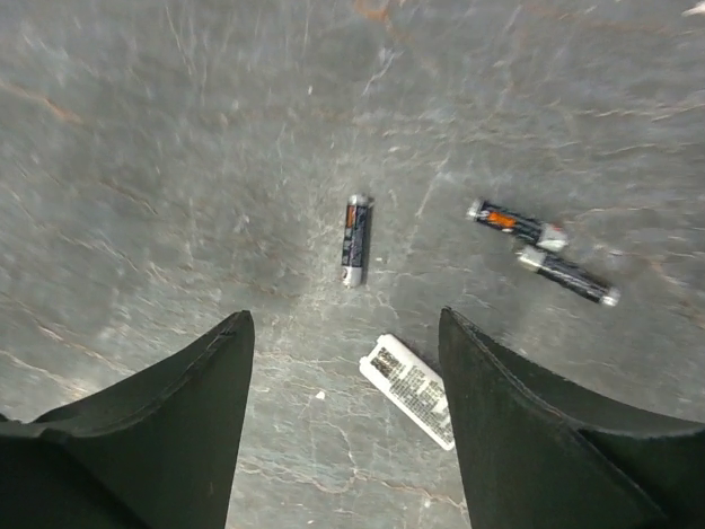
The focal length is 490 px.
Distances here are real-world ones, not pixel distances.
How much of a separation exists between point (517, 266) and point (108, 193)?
216 millimetres

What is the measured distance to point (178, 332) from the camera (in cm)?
25.9

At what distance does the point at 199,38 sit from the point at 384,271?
152 millimetres

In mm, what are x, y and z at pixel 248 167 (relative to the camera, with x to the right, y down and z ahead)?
(-52, -49, 244)

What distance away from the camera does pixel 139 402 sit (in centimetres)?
7.9

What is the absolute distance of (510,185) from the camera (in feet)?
0.70

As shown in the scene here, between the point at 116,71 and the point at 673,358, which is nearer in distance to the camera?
the point at 673,358

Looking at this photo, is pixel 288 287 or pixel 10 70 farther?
pixel 10 70

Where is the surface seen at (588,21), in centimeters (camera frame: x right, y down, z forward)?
(9.9, -10.2, 20.4)

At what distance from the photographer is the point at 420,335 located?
8.97 inches

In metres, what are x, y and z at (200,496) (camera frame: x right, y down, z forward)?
(-0.030, 0.045, 0.095)

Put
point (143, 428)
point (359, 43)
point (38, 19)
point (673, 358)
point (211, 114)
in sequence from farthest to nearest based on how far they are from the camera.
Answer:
point (38, 19) → point (211, 114) → point (359, 43) → point (673, 358) → point (143, 428)

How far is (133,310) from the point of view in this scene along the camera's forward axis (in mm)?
265

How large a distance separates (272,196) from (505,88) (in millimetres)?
119

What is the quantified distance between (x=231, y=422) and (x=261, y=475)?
15.3cm

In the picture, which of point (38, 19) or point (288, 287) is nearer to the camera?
point (288, 287)

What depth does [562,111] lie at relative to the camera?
20.8 cm

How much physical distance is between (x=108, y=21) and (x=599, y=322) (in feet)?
0.94

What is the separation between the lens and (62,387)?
280 millimetres

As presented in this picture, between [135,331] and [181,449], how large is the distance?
20.2cm

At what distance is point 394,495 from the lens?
0.771 ft

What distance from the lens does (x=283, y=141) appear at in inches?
9.41

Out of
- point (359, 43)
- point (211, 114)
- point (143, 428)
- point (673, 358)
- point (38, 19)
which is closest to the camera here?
point (143, 428)
